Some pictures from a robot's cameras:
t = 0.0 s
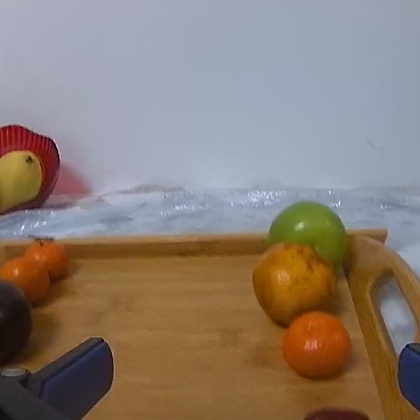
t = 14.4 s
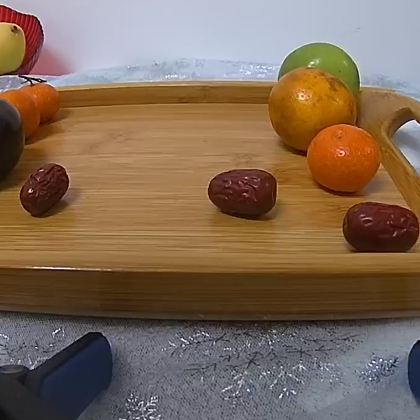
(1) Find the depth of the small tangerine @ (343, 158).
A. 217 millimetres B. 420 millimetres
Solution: A.
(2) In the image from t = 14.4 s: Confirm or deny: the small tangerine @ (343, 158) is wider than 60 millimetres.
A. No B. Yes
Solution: A.
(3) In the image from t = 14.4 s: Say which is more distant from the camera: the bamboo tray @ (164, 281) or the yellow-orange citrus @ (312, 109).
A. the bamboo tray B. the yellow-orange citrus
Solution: B.
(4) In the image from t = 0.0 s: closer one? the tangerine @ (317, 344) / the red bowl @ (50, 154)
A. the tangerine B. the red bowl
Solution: A.
